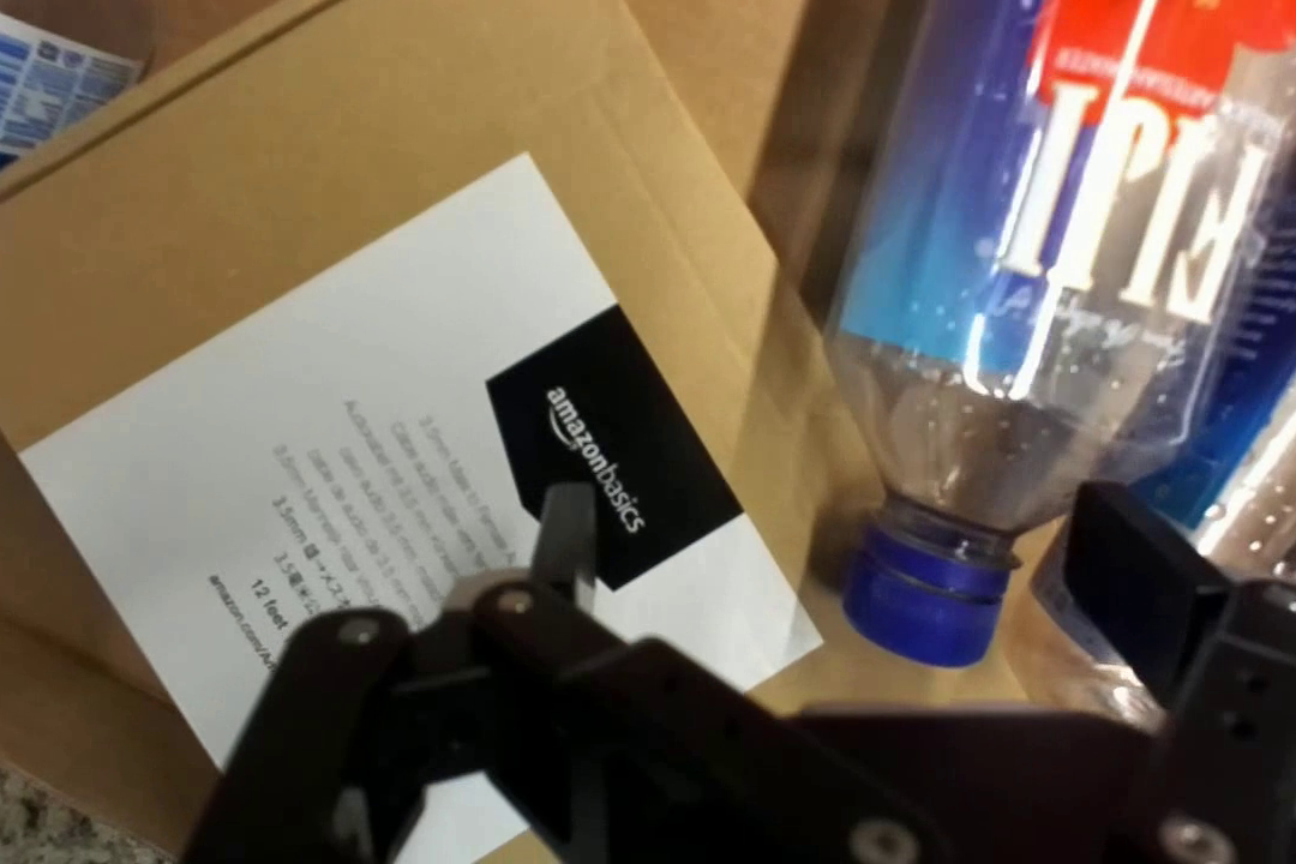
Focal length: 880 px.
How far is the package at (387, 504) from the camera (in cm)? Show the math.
Physical size ≈ 17.0 cm
Endpoints: (144, 650), (774, 274)
Apparent size = sqrt((774 - 144)^2 + (650 - 274)^2) = 734 px
Distance = focal length * physical size / apparent size = 880 * 17.0 / 734 = 20.4 cm
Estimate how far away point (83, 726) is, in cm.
24.6
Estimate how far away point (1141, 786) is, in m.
0.075
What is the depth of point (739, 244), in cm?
20.6
